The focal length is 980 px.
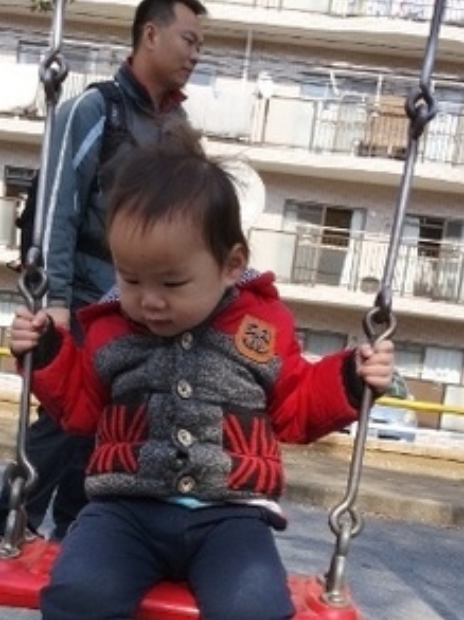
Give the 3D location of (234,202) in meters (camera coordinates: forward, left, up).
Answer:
(1.60, 0.00, 0.17)

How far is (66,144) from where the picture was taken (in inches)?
89.6

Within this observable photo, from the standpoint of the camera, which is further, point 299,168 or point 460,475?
point 299,168

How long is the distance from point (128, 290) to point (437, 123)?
583 inches

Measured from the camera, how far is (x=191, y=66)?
93.3 inches

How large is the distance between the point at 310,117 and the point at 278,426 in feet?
46.4

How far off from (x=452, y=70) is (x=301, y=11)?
2.60m

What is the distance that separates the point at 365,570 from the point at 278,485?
3102mm

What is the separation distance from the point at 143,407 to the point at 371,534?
445 centimetres

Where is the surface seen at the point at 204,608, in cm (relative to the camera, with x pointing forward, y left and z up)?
(152, 4, -47)

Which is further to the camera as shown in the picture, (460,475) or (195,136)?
(460,475)

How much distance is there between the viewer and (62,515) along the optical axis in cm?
256

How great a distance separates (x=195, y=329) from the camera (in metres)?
1.69

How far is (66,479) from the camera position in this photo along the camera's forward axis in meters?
2.50

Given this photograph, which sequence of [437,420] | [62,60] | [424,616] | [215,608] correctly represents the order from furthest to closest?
[437,420] → [424,616] → [62,60] → [215,608]

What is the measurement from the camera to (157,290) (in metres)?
1.58

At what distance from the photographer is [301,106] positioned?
609 inches

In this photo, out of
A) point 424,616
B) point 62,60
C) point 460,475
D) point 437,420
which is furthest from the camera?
point 437,420

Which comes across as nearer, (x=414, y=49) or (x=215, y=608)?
(x=215, y=608)

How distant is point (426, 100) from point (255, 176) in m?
0.36

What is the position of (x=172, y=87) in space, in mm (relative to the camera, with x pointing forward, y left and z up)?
(2444, 148, 542)

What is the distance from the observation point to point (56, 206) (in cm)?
228

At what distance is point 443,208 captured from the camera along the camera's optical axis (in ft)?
52.9
